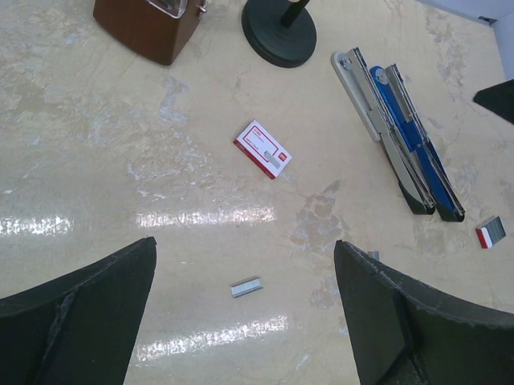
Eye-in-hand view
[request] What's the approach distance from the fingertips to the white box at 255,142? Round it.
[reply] Roughly 9 inches.
